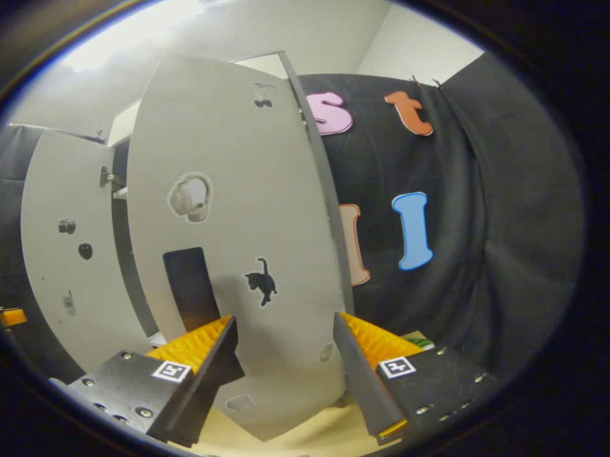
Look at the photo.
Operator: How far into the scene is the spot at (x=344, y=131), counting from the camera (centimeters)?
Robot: Roughly 71 cm from the viewpoint.
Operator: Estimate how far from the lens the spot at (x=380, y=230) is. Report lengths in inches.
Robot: Estimated at 29 in.
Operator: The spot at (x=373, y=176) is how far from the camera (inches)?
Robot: It's 29 in away.
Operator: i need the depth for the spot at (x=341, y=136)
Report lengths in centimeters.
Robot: I'd estimate 72 cm.
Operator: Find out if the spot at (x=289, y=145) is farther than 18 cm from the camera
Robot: Yes
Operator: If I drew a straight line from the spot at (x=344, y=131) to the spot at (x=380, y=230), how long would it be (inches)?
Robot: Straight line: 18 in.
